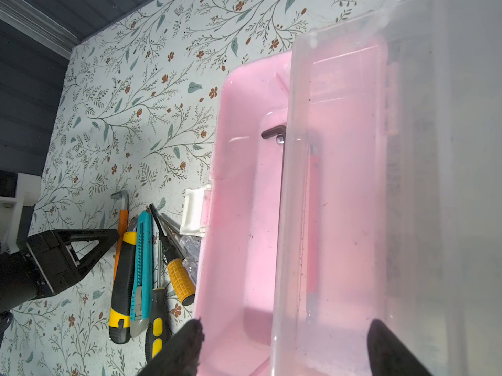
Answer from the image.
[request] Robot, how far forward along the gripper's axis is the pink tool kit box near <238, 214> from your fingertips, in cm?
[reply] 15.5 cm
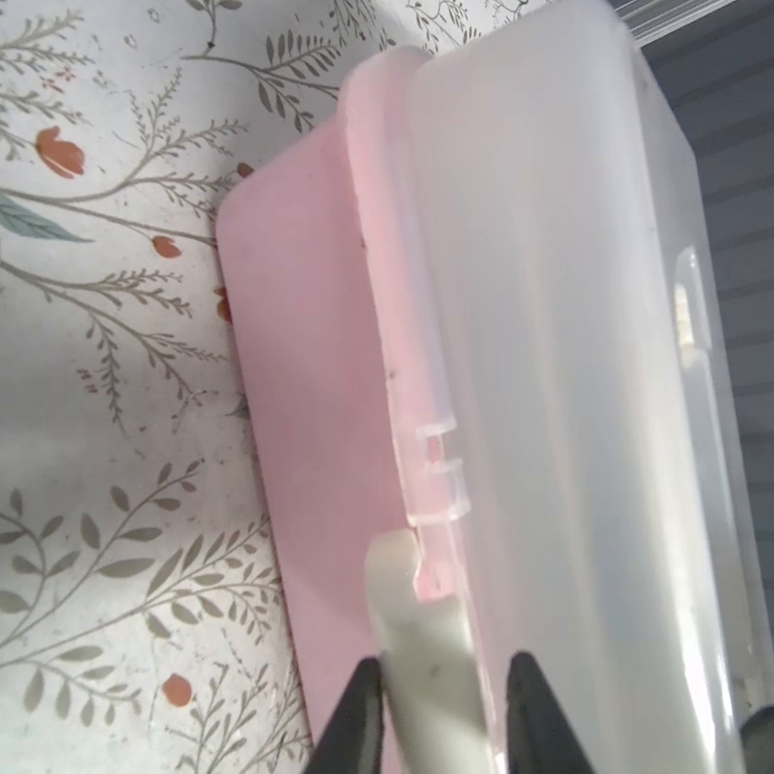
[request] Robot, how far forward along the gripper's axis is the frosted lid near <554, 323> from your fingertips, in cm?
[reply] 4.5 cm
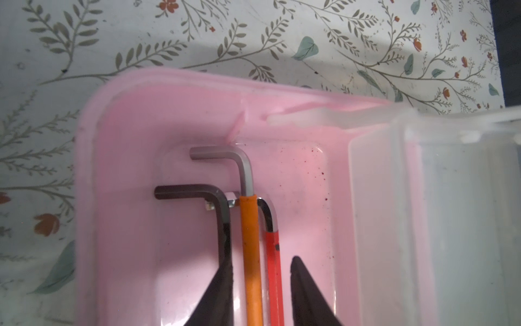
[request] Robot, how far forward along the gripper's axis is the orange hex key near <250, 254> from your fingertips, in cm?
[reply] 1.9 cm
